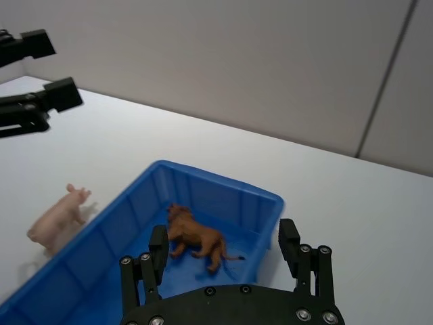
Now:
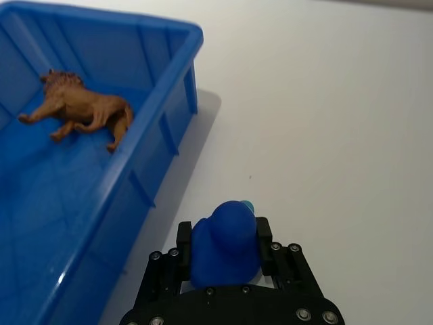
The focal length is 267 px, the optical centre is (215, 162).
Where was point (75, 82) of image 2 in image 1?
[189, 216]
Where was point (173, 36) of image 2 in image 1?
[263, 202]
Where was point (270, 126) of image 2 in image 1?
hidden
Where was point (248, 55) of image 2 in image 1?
[307, 203]
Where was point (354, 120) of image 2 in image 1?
[393, 273]
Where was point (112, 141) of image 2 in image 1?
[210, 264]
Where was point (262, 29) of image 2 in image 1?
[318, 181]
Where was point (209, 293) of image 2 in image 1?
on the gripper
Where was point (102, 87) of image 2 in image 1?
[201, 215]
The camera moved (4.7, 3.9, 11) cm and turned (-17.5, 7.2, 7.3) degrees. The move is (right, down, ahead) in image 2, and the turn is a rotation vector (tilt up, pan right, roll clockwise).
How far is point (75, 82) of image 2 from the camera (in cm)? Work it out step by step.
In image 1: (189, 216)
Lens distortion: small
Corrected for the turn = (189, 216) rotated by (17.5, -7.2, -7.3) degrees = (157, 139)
Parallax in x = 157 - 75 = 82 px
Pixels from centre = 157 - 215 = -58 px
Depth = (focal length * move right - pixels from centre * move ahead) / parallax = (267 * 4.7 - (-58) * 11) / 82 = (1254.9 - (-638)) / 82 = 1892.9 / 82 = 23.1 cm
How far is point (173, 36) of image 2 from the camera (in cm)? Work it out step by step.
In image 1: (263, 202)
Lens distortion: small
Corrected for the turn = (263, 202) rotated by (17.5, -7.2, -7.3) degrees = (228, 116)
Parallax in y = 116 - 36 = 80 px
Pixels from centre = 116 - 162 = -46 px
Depth = (focal length * move down - pixels from centre * move ahead) / parallax = (267 * 3.9 - (-46) * 11) / 80 = (1041.3 - (-506)) / 80 = 1547.3 / 80 = 19.3 cm
